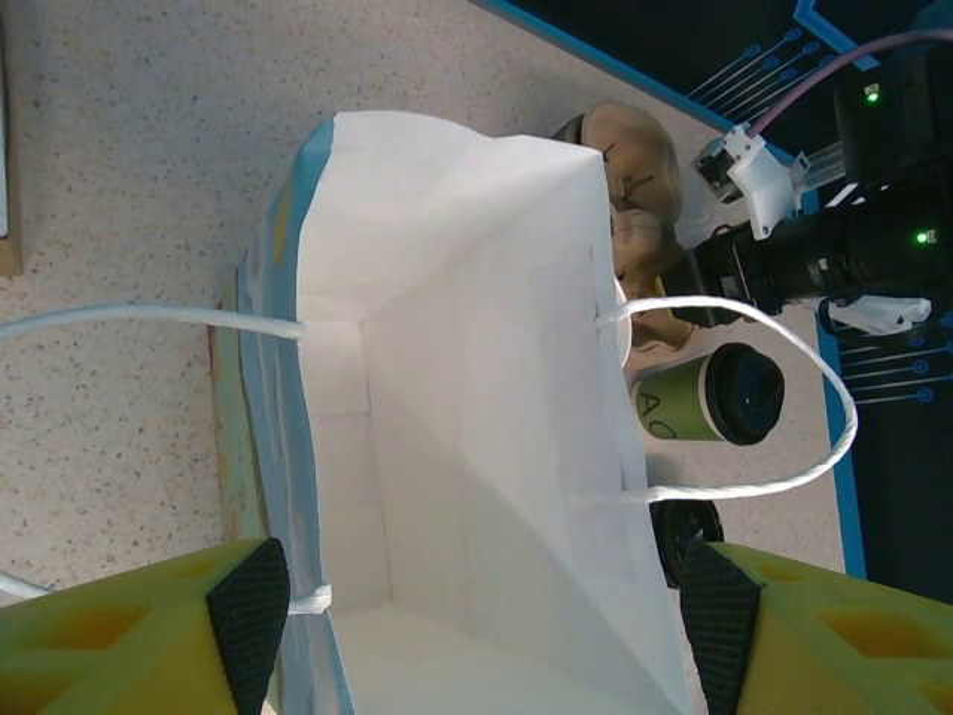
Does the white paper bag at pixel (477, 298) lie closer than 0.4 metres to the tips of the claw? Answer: yes
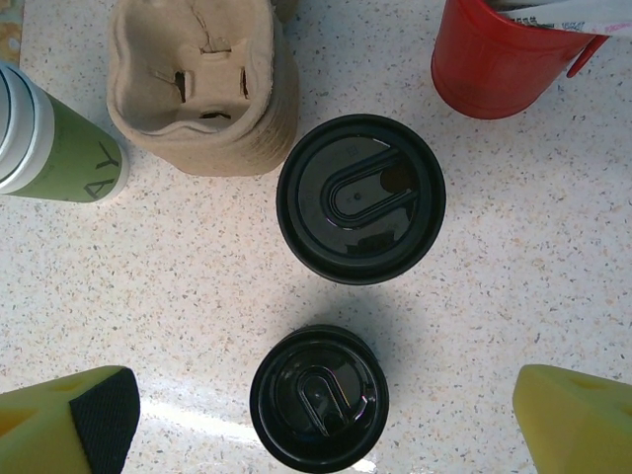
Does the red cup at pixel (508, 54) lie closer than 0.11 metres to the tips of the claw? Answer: no
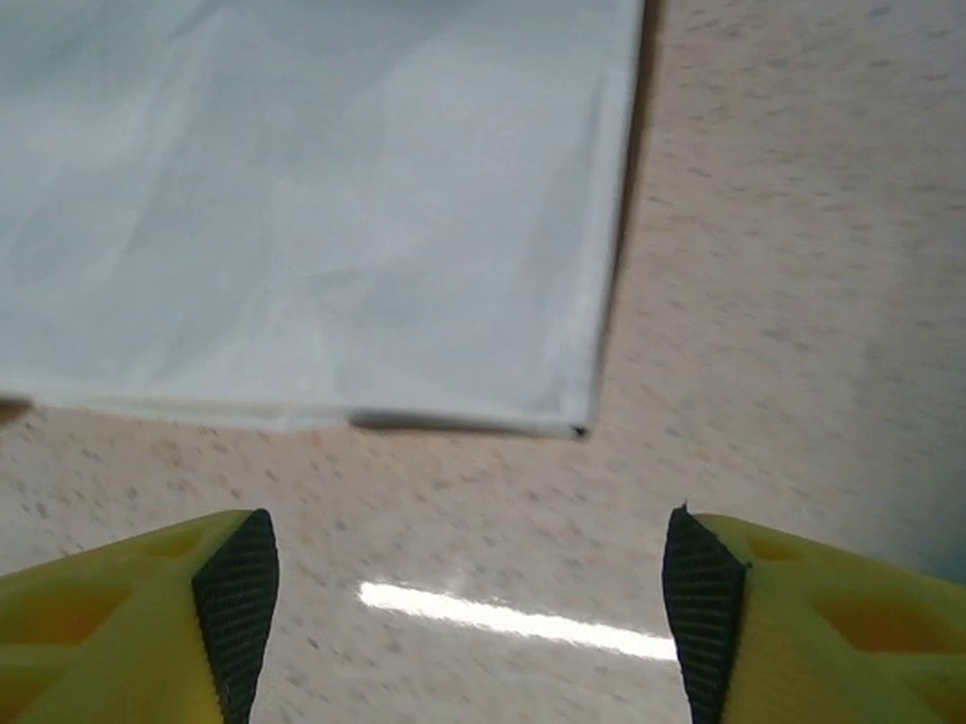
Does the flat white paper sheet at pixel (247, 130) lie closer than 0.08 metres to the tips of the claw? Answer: no
